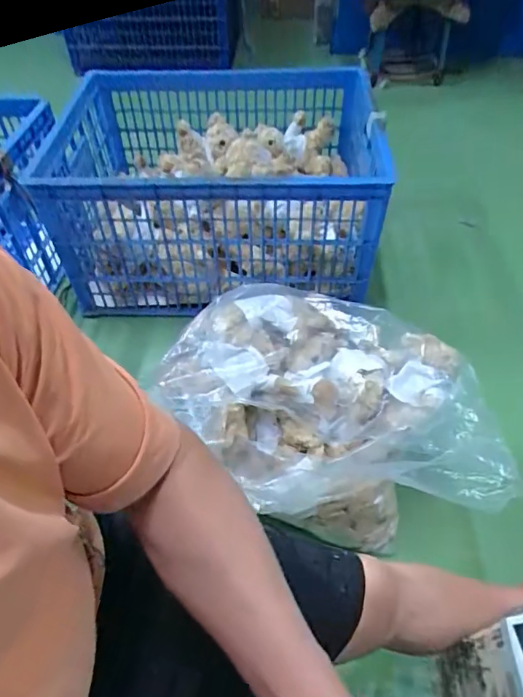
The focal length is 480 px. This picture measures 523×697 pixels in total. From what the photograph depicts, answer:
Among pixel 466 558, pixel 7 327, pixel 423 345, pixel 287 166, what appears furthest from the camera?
pixel 287 166

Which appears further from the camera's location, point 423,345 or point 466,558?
point 466,558

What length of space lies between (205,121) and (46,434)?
51.52 inches

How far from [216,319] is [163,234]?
0.376 meters

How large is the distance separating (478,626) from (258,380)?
49.5 centimetres

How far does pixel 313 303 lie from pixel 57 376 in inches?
28.95

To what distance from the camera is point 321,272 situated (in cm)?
126.2

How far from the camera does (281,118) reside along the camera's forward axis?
1.475 meters

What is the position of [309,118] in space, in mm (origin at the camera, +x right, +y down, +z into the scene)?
(139, -671, 1405)

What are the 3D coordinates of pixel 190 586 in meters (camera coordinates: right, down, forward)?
(-0.053, 0.177, 0.359)

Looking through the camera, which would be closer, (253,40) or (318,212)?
(318,212)

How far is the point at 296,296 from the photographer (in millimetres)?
1002

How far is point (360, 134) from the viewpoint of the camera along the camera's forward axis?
4.407 feet

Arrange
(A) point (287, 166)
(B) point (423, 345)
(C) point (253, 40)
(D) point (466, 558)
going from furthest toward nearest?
(C) point (253, 40) > (A) point (287, 166) > (D) point (466, 558) > (B) point (423, 345)

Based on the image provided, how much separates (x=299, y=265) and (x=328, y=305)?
0.343m

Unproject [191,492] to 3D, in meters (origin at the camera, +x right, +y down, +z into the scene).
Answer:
(-0.054, 0.110, 0.368)

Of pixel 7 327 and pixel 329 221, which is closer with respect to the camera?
pixel 7 327

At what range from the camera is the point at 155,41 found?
2016mm

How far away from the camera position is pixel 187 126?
1423 millimetres

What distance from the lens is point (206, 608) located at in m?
0.351

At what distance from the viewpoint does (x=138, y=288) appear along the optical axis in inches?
51.97

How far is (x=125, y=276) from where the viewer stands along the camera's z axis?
1295mm

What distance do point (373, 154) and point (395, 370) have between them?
76.3cm
